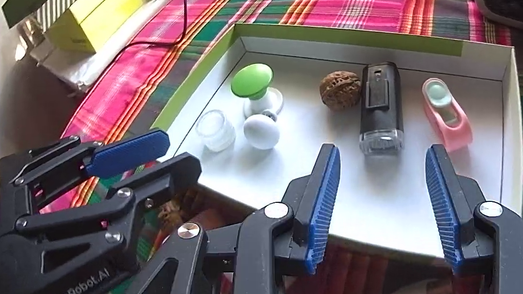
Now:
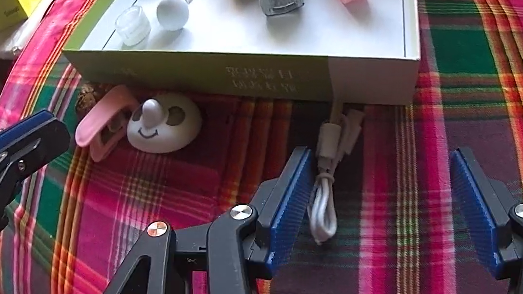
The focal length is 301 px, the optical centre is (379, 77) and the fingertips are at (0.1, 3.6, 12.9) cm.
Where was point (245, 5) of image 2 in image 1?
[340, 131]
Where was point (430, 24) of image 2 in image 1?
out of view
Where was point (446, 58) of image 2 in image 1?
out of view
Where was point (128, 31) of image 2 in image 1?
[212, 141]
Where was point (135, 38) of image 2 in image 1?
[220, 147]
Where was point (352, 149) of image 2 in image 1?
out of view
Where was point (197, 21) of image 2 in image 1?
[287, 141]
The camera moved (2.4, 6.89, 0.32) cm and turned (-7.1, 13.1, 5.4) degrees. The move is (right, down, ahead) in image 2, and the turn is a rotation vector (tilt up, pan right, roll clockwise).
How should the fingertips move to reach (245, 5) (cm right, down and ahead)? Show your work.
Same point in image 1: (340, 131)
Lens distortion: too large to triangulate
Depth ≈ 19.1 cm
Right of the camera ≈ -9.3 cm
Down from the camera ≈ -5.1 cm
From the fingertips = (right, down, depth) - fingertips = (-9.3, -5.1, 19.1) - (0.1, 3.6, 12.9) = (-9.4, -8.7, 6.2) cm
Would closing now pinch that exact spot? no
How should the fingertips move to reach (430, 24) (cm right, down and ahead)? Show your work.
Same point in image 1: out of view, so can't triangulate
Depth ≈ 18.7 cm
Right of the camera = (x - centre x) * depth / focal length = (430 - 379) * 18.7 / 301 = 3.2 cm
Down from the camera = (y - centre y) * depth / focal length = (24 - 77) * 18.7 / 301 = -3.3 cm
From the fingertips = (right, down, depth) - fingertips = (3.2, -3.3, 18.7) - (0.1, 3.6, 12.9) = (3.1, -6.9, 5.8) cm
Would closing now pinch that exact spot? no
